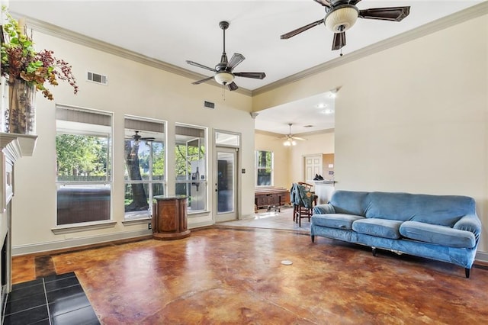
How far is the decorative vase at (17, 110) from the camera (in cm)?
181.3
